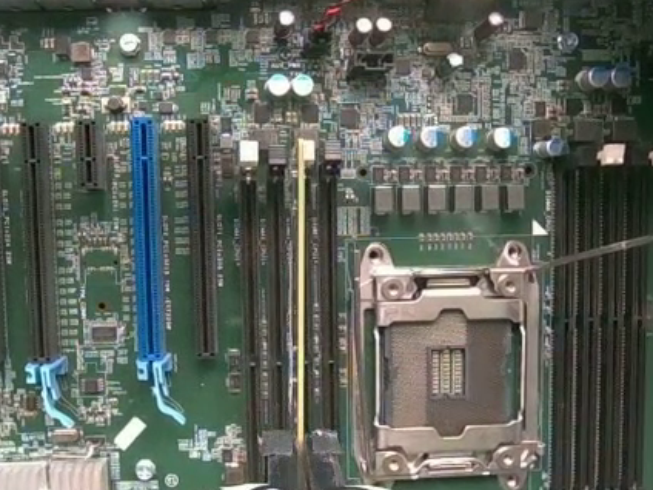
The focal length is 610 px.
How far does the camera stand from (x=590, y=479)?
25.6 centimetres

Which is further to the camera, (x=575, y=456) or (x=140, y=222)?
(x=575, y=456)

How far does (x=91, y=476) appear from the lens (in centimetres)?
22.4

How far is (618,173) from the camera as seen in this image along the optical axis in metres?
0.253

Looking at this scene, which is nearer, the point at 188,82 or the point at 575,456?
the point at 188,82

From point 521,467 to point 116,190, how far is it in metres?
0.196

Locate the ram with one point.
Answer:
(301, 285)

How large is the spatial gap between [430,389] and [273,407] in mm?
63

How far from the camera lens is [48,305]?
22.0 centimetres

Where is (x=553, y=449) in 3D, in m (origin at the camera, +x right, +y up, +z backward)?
(0.092, -0.084, -0.255)

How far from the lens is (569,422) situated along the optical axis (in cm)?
25.4

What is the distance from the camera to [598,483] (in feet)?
0.851

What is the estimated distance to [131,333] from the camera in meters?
0.231

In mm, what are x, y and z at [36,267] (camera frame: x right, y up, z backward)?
(-110, -8, -219)

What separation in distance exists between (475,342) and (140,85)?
16.5 cm

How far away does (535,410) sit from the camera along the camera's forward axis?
254 millimetres

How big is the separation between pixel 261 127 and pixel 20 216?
0.324ft

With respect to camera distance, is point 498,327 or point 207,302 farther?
point 498,327

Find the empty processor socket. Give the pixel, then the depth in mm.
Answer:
(445, 359), 247 mm
